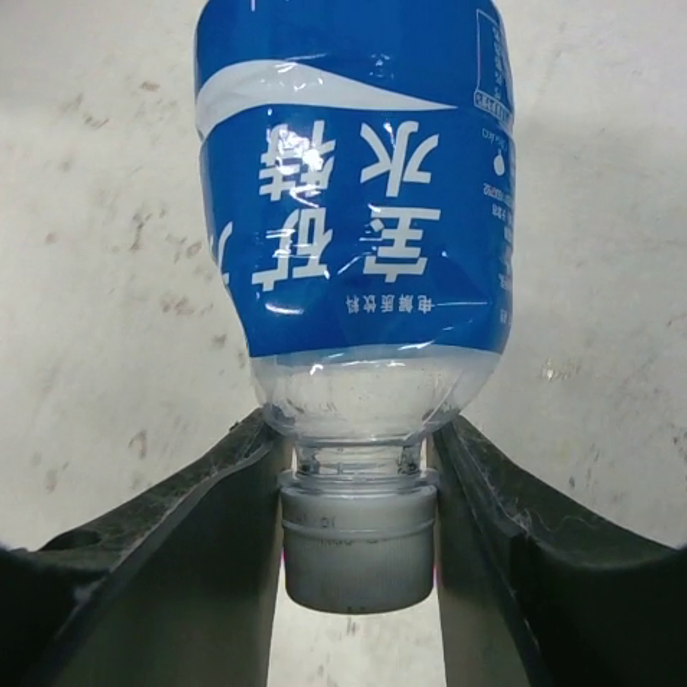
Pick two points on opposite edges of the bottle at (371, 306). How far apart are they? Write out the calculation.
Physical span ≈ 4.8 cm
Edges: (235, 306), (510, 306)
Span in the image = 510 - 235 = 275 px
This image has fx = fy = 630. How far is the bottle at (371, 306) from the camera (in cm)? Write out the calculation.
Distance from the camera = focal length * physical span / span in the image = 630 * 4.8 / 275 = 11.0 cm
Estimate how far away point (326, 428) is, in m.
0.108
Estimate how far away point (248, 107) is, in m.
0.106
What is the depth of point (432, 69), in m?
0.103
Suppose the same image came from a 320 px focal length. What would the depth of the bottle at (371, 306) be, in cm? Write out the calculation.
Distance from the camera = focal length * physical span / span in the image = 320 * 4.8 / 275 = 5.6 cm
